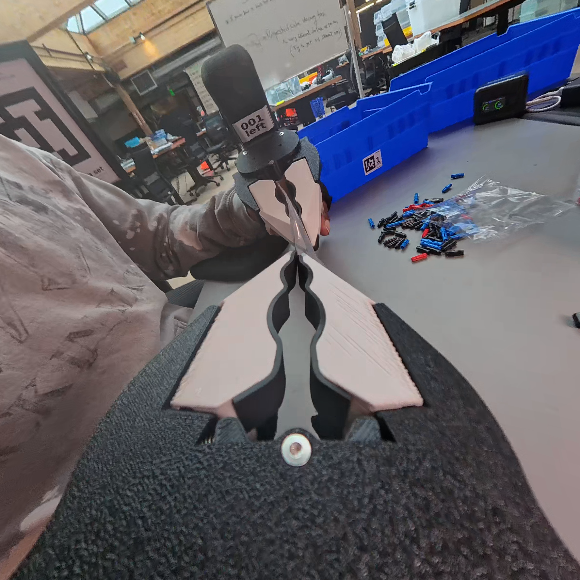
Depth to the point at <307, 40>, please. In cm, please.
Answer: The depth is 190 centimetres.
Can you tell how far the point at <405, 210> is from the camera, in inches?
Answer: 14 inches.
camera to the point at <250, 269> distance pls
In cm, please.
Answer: Its depth is about 38 centimetres.
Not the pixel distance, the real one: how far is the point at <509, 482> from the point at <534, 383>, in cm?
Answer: I'd say 15 centimetres.
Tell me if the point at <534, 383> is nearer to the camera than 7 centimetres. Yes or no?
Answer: No.
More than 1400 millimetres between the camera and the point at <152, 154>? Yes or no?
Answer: Yes.
